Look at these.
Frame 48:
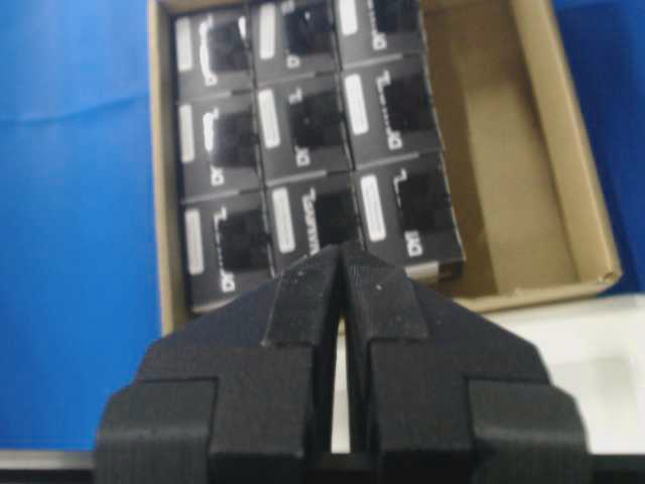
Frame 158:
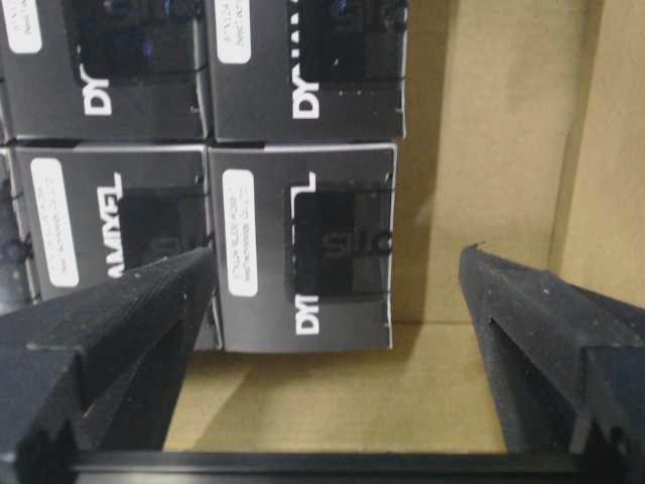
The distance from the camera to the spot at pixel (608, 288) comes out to 181mm.
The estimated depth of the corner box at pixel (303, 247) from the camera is 173mm.
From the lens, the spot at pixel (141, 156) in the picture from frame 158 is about 164mm away.
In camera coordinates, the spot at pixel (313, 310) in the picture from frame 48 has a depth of 109mm.
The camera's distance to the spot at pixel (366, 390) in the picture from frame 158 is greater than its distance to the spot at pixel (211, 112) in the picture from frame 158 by 45mm.
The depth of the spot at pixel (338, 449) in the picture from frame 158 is 181mm.
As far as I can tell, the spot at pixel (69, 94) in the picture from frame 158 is 158mm from the camera.
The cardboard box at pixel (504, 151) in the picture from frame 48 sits 391mm from the camera.
